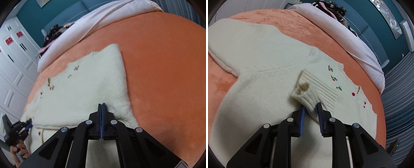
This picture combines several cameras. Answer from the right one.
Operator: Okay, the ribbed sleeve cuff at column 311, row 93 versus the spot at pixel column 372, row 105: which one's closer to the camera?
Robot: The ribbed sleeve cuff at column 311, row 93 is nearer.
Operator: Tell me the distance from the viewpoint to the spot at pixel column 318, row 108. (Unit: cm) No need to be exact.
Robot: I'd estimate 10 cm.
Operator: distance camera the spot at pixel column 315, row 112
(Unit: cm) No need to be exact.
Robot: 11 cm.
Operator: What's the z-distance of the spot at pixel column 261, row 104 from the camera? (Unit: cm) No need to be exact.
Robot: About 7 cm.
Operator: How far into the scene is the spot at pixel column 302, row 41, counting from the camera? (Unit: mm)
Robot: Somewhere near 224 mm.
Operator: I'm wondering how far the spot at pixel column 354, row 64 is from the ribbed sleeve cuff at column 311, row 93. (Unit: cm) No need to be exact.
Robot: It's about 52 cm.
